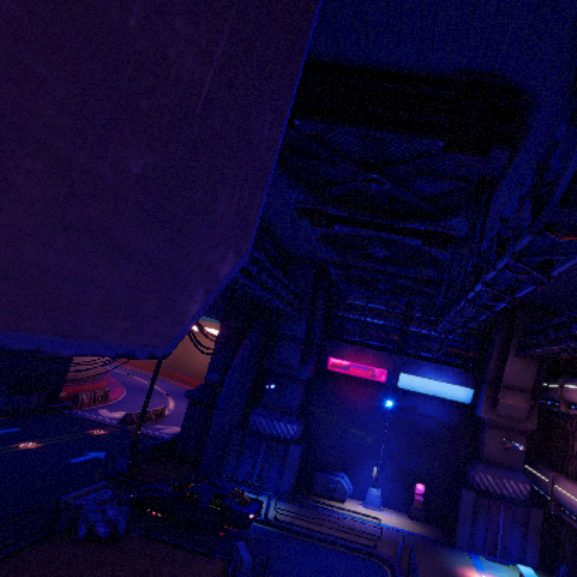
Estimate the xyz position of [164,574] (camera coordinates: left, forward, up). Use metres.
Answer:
(3.76, 15.98, -8.96)

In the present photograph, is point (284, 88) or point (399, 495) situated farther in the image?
point (399, 495)

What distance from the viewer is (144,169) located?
1912 mm

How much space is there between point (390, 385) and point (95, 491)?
16560 mm

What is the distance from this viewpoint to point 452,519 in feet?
82.7

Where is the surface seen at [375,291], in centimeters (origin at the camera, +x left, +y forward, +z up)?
(-482, 2396, -6)

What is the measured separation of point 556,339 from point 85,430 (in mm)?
29084

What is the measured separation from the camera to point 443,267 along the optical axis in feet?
49.3

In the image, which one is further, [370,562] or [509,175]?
[370,562]

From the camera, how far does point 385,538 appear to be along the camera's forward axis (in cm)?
2290

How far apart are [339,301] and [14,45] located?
27197 millimetres

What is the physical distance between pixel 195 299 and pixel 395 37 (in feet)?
20.4

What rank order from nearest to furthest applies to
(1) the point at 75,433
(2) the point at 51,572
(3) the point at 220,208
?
(3) the point at 220,208 < (2) the point at 51,572 < (1) the point at 75,433

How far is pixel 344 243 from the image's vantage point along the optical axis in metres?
17.5

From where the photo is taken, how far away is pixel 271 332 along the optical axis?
27969mm

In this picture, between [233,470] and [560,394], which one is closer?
[560,394]

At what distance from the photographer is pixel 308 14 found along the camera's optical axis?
10.9 feet

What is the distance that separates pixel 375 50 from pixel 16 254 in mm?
7312

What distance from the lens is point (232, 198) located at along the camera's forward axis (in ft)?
9.13

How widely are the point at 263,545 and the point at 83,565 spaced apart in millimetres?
7079

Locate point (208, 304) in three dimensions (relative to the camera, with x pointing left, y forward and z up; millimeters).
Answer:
(458, 2808, -75)

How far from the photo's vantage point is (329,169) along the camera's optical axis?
11049 mm

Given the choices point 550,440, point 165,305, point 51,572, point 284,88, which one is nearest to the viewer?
point 165,305
